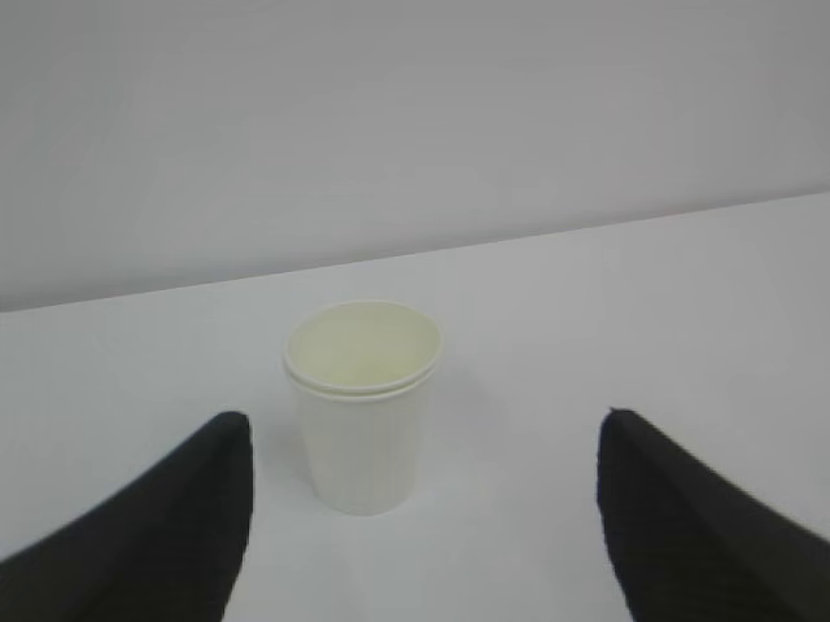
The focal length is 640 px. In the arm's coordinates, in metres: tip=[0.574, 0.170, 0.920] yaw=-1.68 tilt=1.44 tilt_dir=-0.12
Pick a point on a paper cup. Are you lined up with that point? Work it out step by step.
Paper cup: pixel (363, 402)
Spot straight below the gripper: below the picture
Gap right in the picture ≈ -0.019 m
Gap up in the picture ≈ 0.120 m
Picture right, in the arm's axes = (cos(yaw), sin(yaw)) = (cos(-1.68), sin(-1.68)) = (-0.109, -0.994)
Picture up, in the arm's axes = (-sin(yaw), cos(yaw)) = (0.994, -0.109)
Move = gap right × picture right + gap up × picture up = -0.019 × (-0.109, -0.994) + 0.120 × (0.994, -0.109) = (0.121, 0.006) m
Goal = tip + move = (0.574, 0.170) + (0.121, 0.006) = (0.695, 0.176) m
Distance to move = √(0.121² + 0.006²) = 0.121 m
Lined up (within 0.02 m)? 0.121 ≥ 0.02, so no
